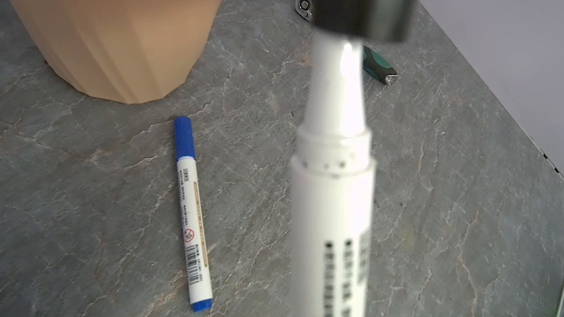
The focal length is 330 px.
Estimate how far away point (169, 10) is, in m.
0.18
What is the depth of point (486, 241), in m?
0.39
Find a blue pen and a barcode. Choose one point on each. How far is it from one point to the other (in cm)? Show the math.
Blue pen: at (190, 200), depth ≈ 23.7 cm
Barcode: at (193, 261), depth ≈ 22.2 cm
Difference across the image ≈ 3.7 cm
Depth difference = 23.7 − 22.2 = 1.5 cm
Distance = √(difference across the image² + depth difference²) = √(3.7² + 1.5²) = 4.0 cm
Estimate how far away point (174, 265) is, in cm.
22.7
